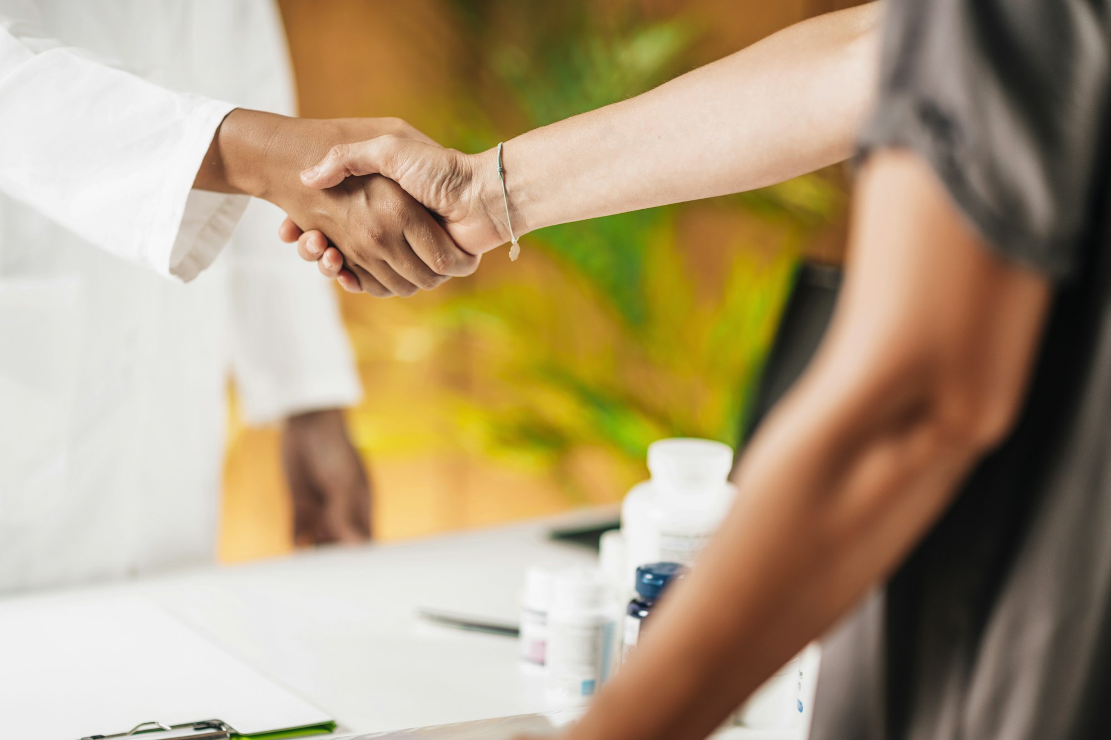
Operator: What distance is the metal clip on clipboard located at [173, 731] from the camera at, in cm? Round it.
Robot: In this image, the depth of the metal clip on clipboard located at [173, 731] is roughly 96 cm.
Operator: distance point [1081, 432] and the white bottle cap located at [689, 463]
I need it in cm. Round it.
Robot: The Euclidean distance from point [1081, 432] to the white bottle cap located at [689, 463] measures 37 cm.
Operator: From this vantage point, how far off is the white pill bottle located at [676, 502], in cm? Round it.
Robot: Judging by eye, the white pill bottle located at [676, 502] is 108 cm from the camera.
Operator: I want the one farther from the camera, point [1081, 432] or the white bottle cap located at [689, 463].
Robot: Depth comparison of point [1081, 432] and the white bottle cap located at [689, 463]: the farther is the white bottle cap located at [689, 463].
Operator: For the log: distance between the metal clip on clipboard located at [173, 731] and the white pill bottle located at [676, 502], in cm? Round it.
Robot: From the metal clip on clipboard located at [173, 731] to the white pill bottle located at [676, 502] it is 36 cm.
